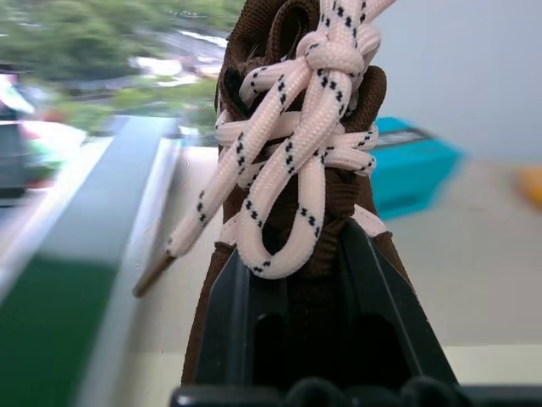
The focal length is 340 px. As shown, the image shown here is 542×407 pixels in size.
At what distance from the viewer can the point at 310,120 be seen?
0.067 meters

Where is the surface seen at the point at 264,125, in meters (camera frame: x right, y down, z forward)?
(-0.001, -0.016, 0.069)

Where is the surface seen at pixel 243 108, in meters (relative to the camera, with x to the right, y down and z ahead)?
(-0.007, -0.024, 0.082)

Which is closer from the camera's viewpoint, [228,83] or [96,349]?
[228,83]

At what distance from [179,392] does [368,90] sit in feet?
0.259

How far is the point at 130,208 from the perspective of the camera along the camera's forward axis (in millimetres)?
325

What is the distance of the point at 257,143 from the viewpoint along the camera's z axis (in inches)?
2.71

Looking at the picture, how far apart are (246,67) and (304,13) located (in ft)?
0.063

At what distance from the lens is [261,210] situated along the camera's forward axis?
2.59 inches

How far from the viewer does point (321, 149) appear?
7.1 centimetres

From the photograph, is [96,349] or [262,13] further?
[96,349]

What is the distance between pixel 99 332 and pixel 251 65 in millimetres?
203

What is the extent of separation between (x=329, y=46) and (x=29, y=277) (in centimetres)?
27.5

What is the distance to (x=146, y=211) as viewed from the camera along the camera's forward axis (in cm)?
32.2

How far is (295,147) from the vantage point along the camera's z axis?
0.217 feet

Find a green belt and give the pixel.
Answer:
[52,322]

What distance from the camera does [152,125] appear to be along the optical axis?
1.613 ft

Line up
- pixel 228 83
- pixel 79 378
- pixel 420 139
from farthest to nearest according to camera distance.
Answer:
pixel 420 139
pixel 79 378
pixel 228 83
